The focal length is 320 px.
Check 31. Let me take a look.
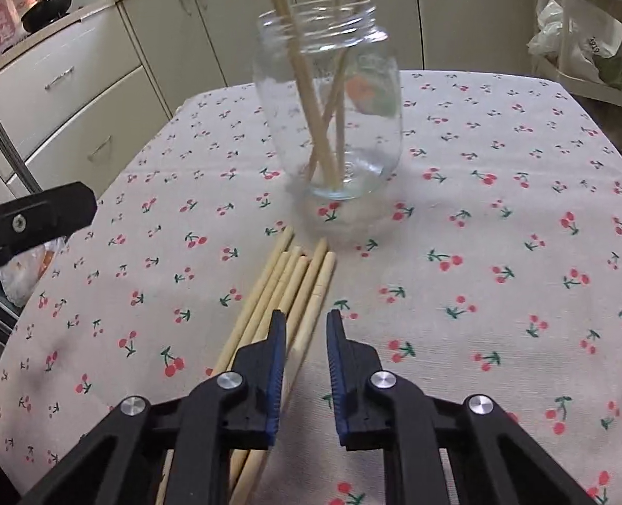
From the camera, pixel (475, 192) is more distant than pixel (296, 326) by 3 centimetres.
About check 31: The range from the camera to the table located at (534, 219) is 16 centimetres.
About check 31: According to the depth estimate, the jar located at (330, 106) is 15 centimetres from the camera.
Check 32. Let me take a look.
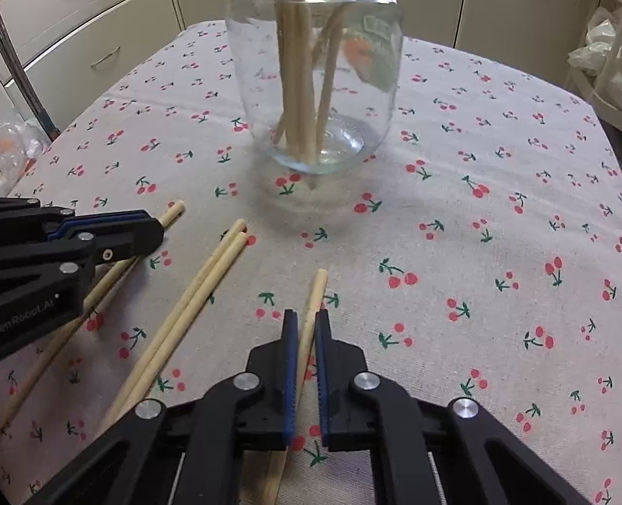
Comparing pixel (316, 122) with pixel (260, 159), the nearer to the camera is pixel (316, 122).
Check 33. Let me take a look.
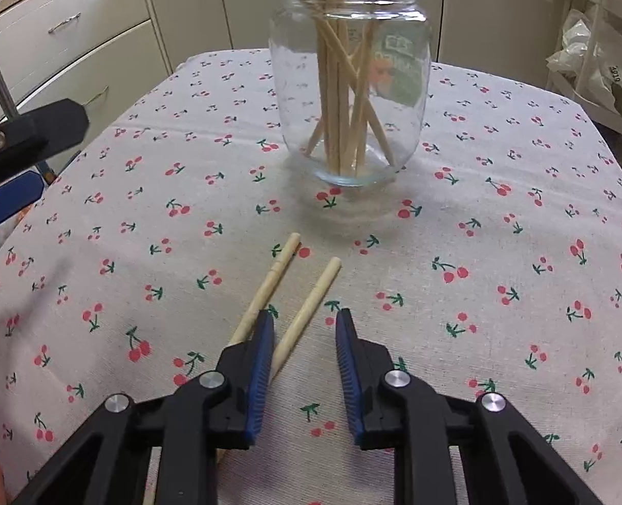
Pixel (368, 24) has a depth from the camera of 10 centimetres.
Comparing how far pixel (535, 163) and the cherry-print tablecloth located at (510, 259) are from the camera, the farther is pixel (535, 163).
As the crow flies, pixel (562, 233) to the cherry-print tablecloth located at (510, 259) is 5 centimetres.
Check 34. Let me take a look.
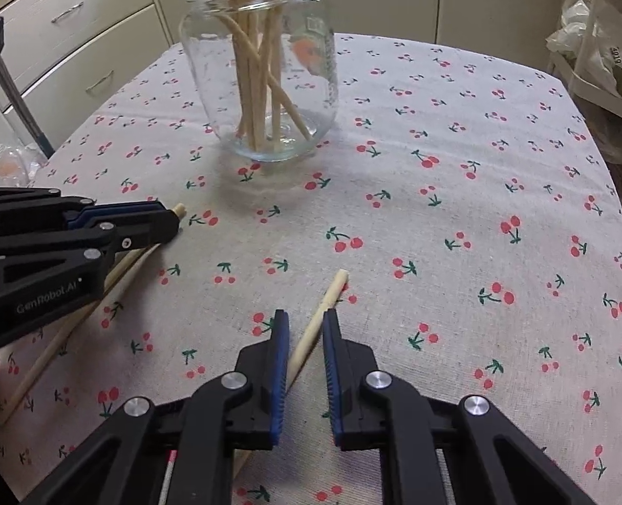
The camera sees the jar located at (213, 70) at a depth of 14 centimetres.
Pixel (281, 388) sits 8 centimetres from the camera.
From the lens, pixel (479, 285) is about 13 centimetres away.
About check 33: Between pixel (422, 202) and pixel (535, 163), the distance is 11 centimetres.
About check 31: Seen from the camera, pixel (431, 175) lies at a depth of 20 centimetres.
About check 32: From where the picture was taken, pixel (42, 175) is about 19 centimetres away.
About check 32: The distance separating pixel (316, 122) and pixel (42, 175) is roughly 24 centimetres.
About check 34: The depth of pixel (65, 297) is 8 centimetres.
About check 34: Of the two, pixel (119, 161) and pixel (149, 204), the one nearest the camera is pixel (149, 204).
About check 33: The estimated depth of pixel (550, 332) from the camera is 12 centimetres.
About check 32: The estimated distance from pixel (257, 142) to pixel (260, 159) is 1 centimetre.
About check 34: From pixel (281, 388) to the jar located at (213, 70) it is 15 centimetres.
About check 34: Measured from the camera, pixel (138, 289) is 15 centimetres away.
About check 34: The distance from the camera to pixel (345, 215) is 16 centimetres.
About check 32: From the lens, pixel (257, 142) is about 18 centimetres away.
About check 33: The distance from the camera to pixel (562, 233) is 15 centimetres.
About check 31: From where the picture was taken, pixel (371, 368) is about 8 centimetres away.
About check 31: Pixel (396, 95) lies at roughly 16 centimetres from the camera.
